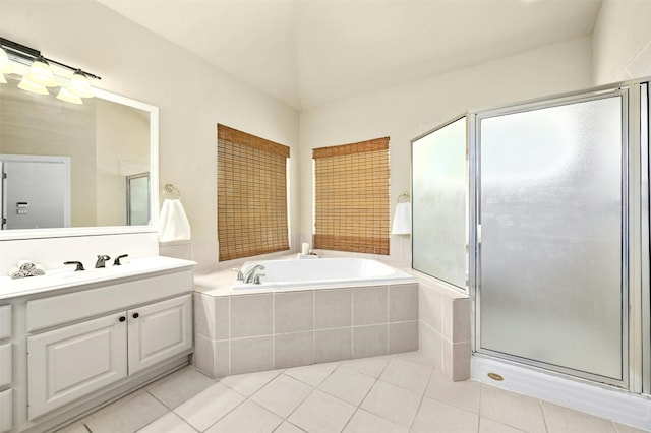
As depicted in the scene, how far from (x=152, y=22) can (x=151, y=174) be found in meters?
1.16

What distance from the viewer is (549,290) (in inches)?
61.0

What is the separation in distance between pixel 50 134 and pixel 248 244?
1748 mm

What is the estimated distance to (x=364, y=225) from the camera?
125 inches

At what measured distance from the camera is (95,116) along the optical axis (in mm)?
1791

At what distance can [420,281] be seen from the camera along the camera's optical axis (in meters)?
2.09

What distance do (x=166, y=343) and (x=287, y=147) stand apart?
8.12ft

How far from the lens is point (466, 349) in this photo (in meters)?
1.75

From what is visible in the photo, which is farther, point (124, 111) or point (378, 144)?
point (378, 144)

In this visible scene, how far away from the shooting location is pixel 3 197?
56.0 inches

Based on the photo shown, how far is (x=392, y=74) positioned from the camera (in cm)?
282

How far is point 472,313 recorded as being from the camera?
176 centimetres

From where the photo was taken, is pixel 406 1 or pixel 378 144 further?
pixel 378 144

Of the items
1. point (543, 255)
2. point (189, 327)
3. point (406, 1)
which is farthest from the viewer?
point (406, 1)

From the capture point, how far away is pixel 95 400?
1.45m

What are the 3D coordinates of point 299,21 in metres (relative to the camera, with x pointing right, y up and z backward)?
(-0.25, 1.90, -2.59)

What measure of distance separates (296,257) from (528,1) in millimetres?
3095

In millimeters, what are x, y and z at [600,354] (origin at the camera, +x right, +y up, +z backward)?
(1490, -747, -1436)

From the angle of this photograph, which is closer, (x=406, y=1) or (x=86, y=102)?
(x=86, y=102)

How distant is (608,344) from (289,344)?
72.4 inches

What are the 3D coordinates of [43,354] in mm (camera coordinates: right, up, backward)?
(-1313, -641, -1232)

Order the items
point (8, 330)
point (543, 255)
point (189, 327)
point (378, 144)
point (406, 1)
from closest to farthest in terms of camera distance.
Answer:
1. point (8, 330)
2. point (543, 255)
3. point (189, 327)
4. point (406, 1)
5. point (378, 144)

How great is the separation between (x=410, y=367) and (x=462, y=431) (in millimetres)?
556
